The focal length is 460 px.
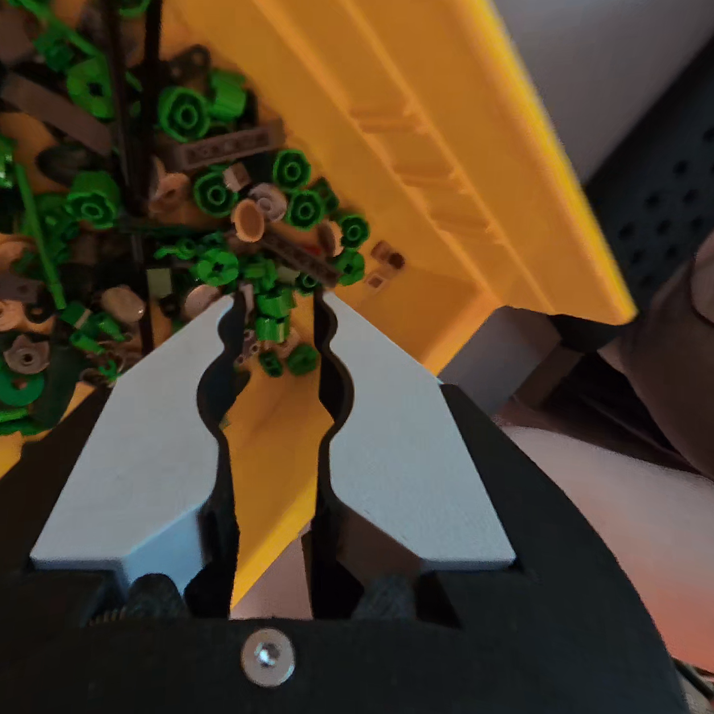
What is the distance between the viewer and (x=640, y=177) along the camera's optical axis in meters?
0.26

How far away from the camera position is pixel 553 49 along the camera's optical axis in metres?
0.22

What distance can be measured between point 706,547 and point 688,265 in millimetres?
184

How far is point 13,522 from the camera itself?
0.06 meters

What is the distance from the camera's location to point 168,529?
0.212 feet

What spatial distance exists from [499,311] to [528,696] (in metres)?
0.25

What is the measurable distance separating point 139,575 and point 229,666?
0.80 inches

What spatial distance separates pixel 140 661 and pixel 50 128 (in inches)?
5.56

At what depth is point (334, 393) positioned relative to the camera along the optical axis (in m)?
0.10

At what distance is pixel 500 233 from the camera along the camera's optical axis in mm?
146

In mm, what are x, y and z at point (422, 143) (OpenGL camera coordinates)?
(16, 57, -125)

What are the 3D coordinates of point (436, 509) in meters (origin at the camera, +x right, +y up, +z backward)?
(0.011, -0.023, -0.074)

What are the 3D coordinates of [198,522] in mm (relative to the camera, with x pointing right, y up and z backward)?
(-24, -25, -68)

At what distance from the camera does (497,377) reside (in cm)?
31.2

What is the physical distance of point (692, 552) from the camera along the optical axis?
264 millimetres

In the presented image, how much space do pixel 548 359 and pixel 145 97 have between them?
45.6 cm

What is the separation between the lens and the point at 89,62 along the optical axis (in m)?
0.12
